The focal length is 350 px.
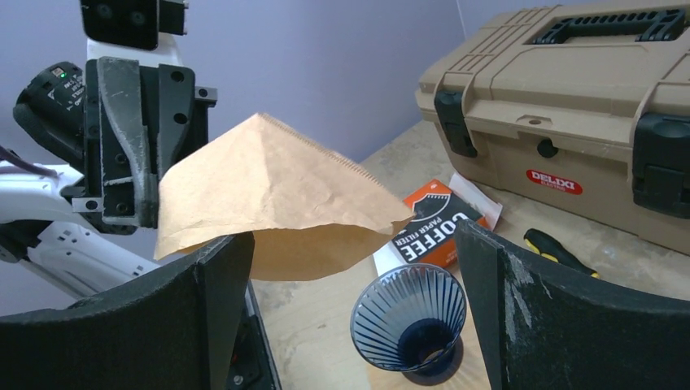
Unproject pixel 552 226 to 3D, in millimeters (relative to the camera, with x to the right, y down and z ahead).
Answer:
(292, 39, 509)

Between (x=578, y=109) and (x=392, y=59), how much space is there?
0.511 meters

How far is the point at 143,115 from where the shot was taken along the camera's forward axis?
204mm

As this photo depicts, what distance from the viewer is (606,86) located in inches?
13.78

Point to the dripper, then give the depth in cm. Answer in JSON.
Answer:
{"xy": [409, 317], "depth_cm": 32.9}

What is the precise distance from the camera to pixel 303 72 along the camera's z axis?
0.747 meters

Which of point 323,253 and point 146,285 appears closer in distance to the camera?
point 146,285

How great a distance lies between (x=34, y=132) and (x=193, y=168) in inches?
8.20

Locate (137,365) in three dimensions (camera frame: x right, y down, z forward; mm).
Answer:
(-43, 33, 70)

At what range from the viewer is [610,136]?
0.345m

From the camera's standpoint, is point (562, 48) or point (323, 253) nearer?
point (323, 253)

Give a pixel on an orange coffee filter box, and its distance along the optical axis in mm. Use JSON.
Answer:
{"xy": [435, 227], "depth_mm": 535}

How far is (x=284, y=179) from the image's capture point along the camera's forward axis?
0.160 metres

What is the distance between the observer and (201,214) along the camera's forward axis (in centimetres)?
14.6

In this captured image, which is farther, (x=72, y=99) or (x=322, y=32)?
(x=322, y=32)

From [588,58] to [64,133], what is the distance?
1.706 feet

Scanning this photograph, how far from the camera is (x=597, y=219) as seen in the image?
0.472 meters

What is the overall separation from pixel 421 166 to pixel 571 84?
390 millimetres

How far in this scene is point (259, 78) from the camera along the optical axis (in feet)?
2.357
